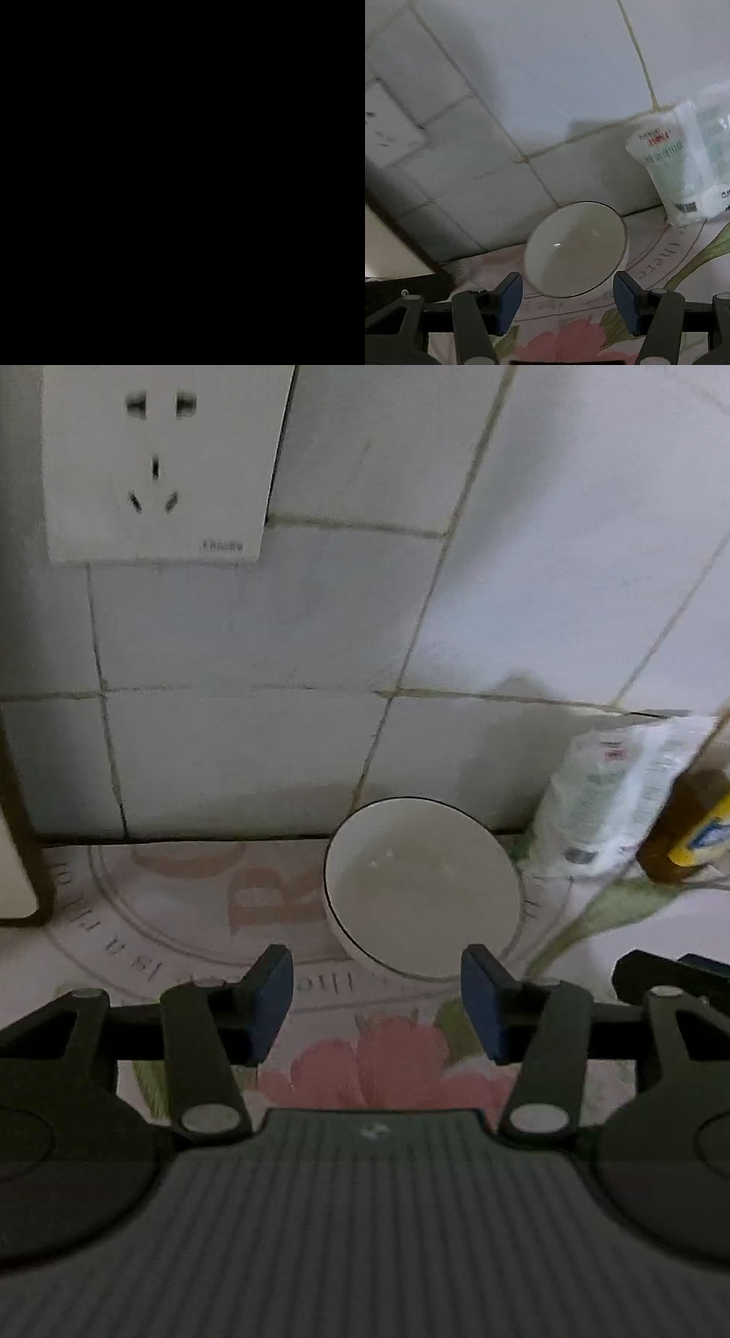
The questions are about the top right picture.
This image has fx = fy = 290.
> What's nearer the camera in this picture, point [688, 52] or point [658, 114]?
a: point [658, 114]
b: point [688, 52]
b: point [688, 52]
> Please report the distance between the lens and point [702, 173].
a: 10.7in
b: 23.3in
a: 10.7in
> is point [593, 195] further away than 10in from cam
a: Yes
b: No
a: Yes
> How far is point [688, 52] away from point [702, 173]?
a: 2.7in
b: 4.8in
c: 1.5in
b: 4.8in
